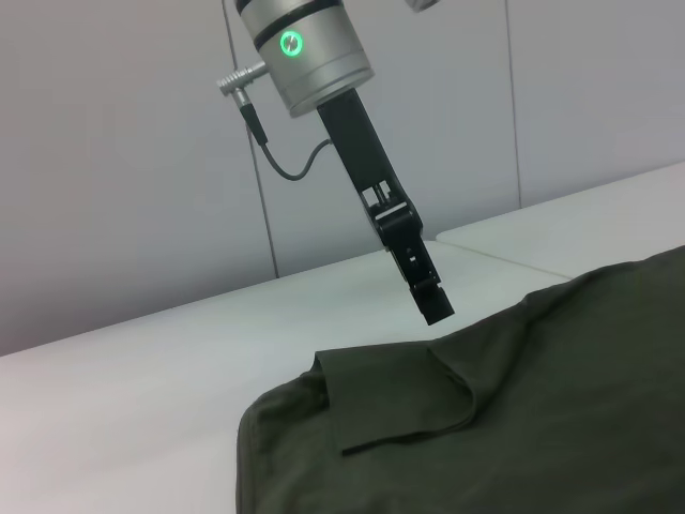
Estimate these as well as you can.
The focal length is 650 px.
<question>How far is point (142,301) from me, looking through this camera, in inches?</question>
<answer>31.3 in</answer>
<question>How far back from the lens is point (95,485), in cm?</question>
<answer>43.0 cm</answer>
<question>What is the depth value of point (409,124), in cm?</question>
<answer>88.8 cm</answer>
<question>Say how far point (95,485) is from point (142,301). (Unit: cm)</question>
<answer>38.7 cm</answer>
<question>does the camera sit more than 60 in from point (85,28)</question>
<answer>nope</answer>
